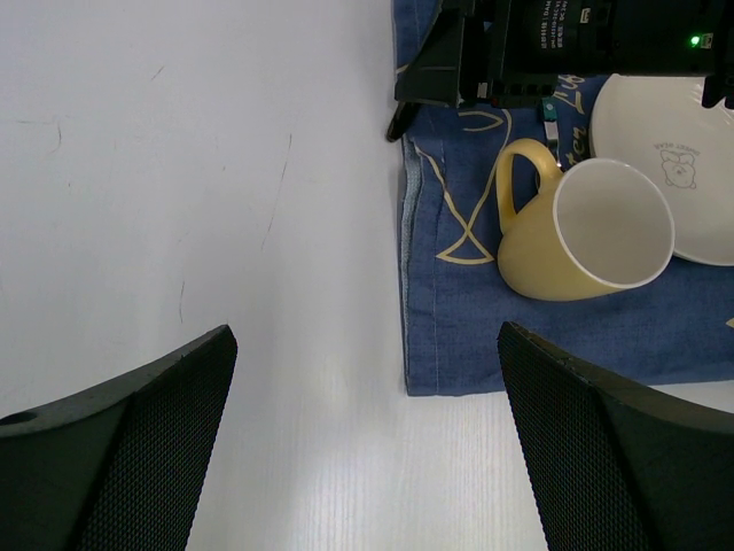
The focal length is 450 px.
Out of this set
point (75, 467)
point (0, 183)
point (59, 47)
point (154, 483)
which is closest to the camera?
point (75, 467)

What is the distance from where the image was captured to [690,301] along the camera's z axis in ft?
1.184

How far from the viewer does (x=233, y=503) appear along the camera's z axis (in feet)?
0.947

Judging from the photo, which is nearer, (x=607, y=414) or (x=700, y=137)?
(x=607, y=414)

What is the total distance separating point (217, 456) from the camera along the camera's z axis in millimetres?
293

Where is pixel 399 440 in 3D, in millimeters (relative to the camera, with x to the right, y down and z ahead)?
(20, 113, 313)

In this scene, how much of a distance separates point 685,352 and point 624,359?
0.056m

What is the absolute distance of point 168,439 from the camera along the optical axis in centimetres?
10.0

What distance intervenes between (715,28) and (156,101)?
0.347m

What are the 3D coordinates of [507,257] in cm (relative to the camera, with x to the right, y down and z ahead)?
(9.8, -1.5, 32.2)

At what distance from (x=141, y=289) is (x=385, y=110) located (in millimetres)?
233

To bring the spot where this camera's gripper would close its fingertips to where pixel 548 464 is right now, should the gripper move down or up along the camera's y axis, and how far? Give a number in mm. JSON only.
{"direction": "down", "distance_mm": 28}

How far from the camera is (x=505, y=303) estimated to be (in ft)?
1.115

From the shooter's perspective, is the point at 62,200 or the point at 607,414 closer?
the point at 607,414

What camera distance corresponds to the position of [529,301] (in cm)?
34.2

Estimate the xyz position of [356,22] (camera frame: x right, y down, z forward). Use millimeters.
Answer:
(-13, -221, 383)

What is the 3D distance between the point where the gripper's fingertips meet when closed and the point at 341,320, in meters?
0.177

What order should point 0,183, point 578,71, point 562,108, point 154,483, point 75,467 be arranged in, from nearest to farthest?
point 75,467 → point 154,483 → point 578,71 → point 0,183 → point 562,108

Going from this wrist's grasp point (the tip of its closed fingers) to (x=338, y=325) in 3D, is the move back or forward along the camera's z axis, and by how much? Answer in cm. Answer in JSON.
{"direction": "forward", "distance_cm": 17.5}

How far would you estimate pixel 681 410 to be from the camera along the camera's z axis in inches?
3.01

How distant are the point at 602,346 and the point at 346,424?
201mm

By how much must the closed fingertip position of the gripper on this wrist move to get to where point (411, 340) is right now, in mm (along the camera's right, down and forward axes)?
(31, 27, 176)

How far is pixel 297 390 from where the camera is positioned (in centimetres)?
31.0

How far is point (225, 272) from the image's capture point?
320mm

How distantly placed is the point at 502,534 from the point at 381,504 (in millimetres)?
89

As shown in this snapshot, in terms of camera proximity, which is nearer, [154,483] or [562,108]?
[154,483]
